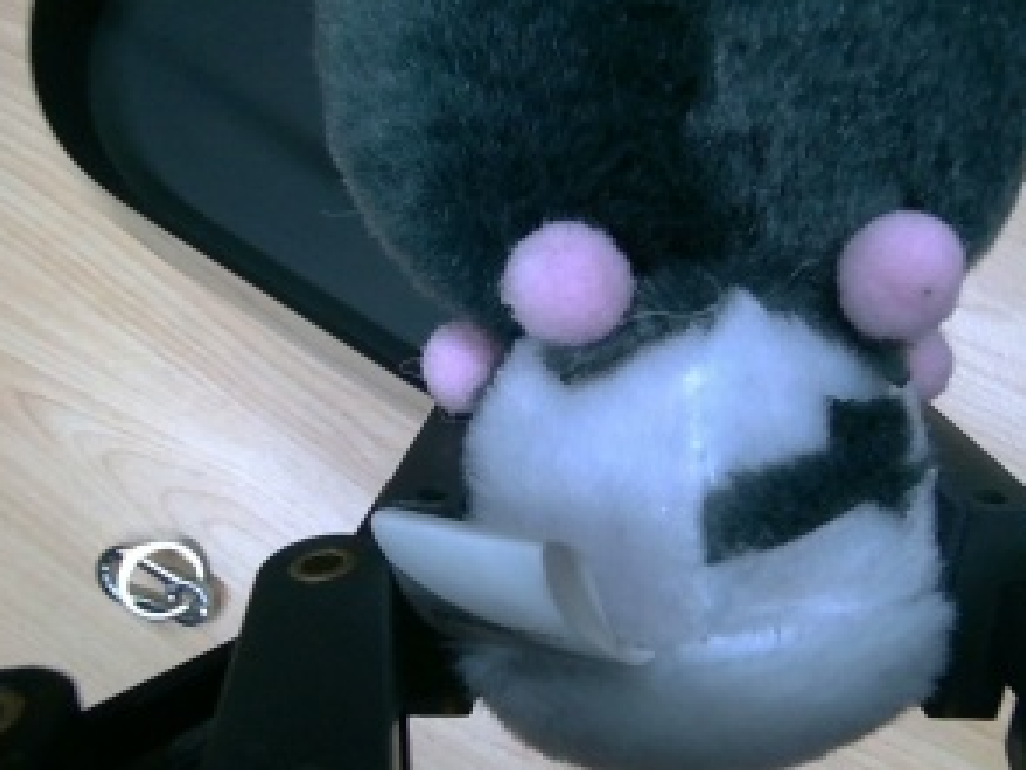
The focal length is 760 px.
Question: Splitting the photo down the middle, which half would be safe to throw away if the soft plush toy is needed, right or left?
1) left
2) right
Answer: 1)

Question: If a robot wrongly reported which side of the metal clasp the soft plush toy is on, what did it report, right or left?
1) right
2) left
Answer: 2)

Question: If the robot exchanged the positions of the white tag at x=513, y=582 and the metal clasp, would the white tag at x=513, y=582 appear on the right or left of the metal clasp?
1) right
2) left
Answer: 2)

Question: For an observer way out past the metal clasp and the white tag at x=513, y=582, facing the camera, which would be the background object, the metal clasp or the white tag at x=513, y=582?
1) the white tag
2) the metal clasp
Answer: 1)

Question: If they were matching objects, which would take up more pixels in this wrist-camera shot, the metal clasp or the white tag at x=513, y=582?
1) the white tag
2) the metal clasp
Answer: 1)

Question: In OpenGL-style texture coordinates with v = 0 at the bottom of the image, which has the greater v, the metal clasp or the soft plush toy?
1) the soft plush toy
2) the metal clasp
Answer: 1)

